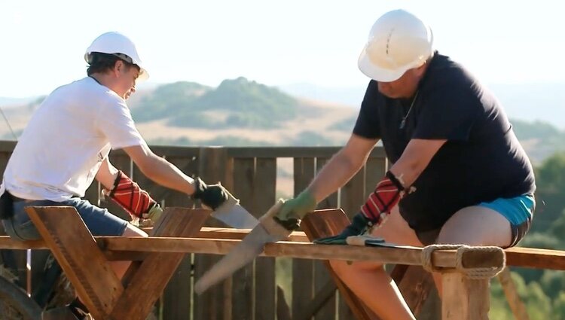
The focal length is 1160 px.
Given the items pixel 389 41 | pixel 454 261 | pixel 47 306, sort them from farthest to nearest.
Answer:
1. pixel 47 306
2. pixel 389 41
3. pixel 454 261

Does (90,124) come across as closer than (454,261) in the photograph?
No

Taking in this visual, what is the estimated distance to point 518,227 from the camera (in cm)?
473

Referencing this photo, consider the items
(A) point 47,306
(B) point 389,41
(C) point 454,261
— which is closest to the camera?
(C) point 454,261

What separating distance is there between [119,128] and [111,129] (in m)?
0.04

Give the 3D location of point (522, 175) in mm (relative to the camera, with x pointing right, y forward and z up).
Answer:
(1006, 4852, -66)

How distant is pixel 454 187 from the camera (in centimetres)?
482

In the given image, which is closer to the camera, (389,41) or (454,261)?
(454,261)

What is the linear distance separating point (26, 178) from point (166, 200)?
2.42 metres

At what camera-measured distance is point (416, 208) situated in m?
4.98

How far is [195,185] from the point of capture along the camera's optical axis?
221 inches

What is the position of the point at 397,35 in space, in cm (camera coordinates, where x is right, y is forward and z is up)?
(47, 477, 51)

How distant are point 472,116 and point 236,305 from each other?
3.68 metres

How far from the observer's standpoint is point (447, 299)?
4148mm

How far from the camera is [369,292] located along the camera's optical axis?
4.79 meters

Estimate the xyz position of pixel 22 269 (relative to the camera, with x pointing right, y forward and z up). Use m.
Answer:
(-1.76, 7.82, -0.74)

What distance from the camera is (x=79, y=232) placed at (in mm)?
5129

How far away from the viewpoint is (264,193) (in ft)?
25.7

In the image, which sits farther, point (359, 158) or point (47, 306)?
point (47, 306)

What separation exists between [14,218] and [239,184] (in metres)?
2.53

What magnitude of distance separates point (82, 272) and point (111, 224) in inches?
20.2

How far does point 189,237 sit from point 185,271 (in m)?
2.50

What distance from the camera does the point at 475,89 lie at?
4.62 m
